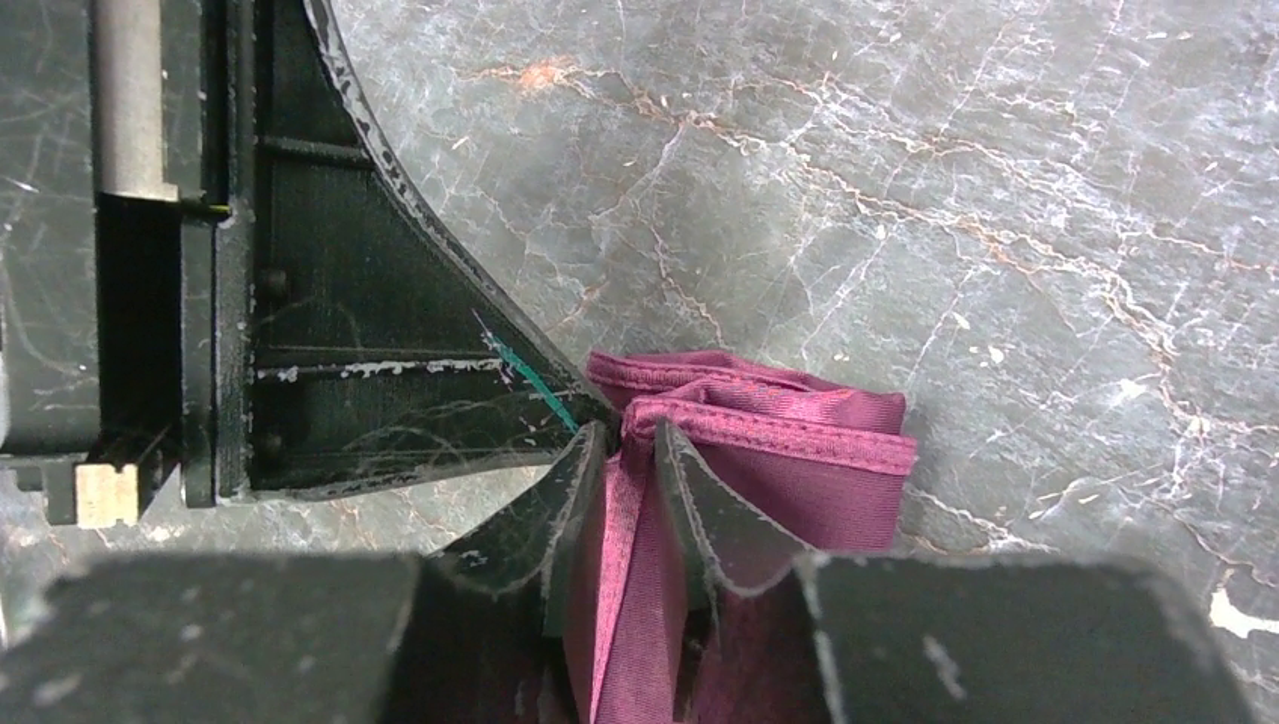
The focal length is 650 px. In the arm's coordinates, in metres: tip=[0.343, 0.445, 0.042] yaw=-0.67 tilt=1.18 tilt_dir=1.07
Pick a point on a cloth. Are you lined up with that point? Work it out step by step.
Cloth: pixel (797, 438)
Spot straight below the gripper: (630, 437)
Error right in the image: about 0.035 m
Error up in the image: about -0.001 m
Image right, in the arm's axes = (cos(yaw), sin(yaw)) = (cos(-0.67), sin(-0.67)) = (0.784, -0.621)
Image up, in the arm's axes = (-sin(yaw), cos(yaw)) = (0.621, 0.784)
Move = error right * image right + error up * image up = 0.035 * (0.784, -0.621) + (-0.001) * (0.621, 0.784) = (0.027, -0.023) m
New position = tip + move = (0.343, 0.445) + (0.027, -0.023) = (0.370, 0.422) m
Length of the move = sqrt(0.027^2 + (-0.023)^2) = 0.035 m
Lined up (within 0.02 m)? 0.035 >= 0.02, so no
